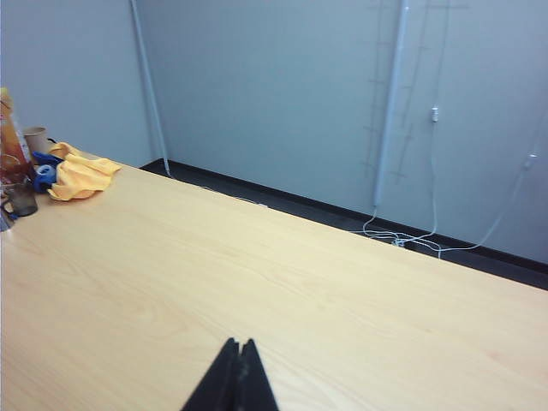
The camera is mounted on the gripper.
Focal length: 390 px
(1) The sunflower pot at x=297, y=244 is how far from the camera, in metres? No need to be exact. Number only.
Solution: Not found.
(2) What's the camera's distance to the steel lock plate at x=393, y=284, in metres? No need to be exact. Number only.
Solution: Steel lock plate not found.
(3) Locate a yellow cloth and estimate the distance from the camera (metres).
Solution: x=80, y=174, 1.0m
